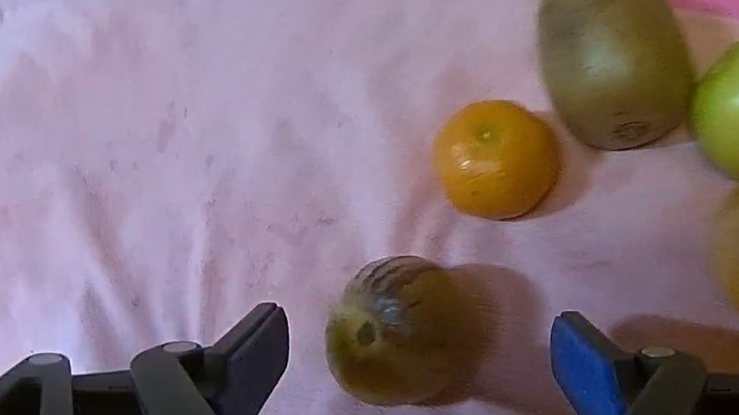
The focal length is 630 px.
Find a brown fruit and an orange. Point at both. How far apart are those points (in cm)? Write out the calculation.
Brown fruit: pixel (399, 327), depth ≈ 16.7 cm
Orange: pixel (495, 157), depth ≈ 19.7 cm
Offset in the image plane ≈ 5.5 cm
Depth offset = 19.7 - 16.7 = 3.0 cm
Straight-line distance = √(offset in the image plane² + depth offset²) = √(5.5² + 3.0²) = 6.3 cm
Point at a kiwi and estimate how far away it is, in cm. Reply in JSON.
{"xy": [616, 67], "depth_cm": 18.8}
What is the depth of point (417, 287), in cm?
17.1
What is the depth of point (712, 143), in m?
0.19
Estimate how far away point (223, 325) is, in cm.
21.2
